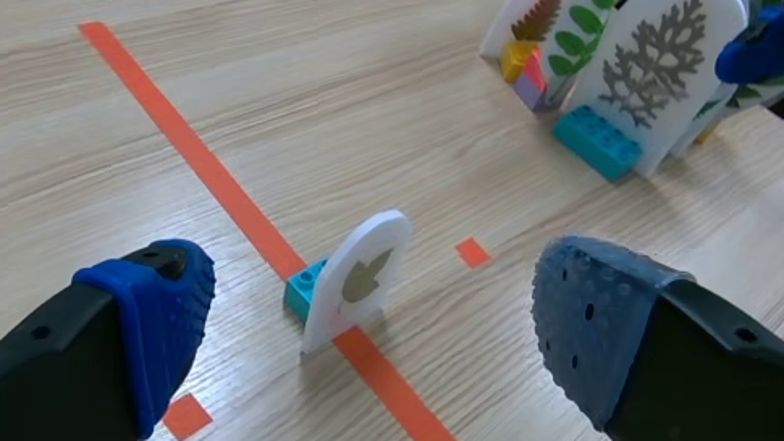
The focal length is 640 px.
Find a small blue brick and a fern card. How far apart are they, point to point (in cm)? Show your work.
Small blue brick: pixel (582, 131), depth ~ 51.4 cm
Fern card: pixel (650, 76), depth ~ 48.0 cm
Offset across the image ~ 5.3 cm
Depth offset = 51.4 - 48.0 = 3.4 cm
Total distance = sqrt(offset across the image**2 + depth offset**2) = sqrt(5.3**2 + 3.4**2) = 6.3 cm
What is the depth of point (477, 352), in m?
0.379
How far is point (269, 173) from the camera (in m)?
0.441
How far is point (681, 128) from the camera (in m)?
0.480
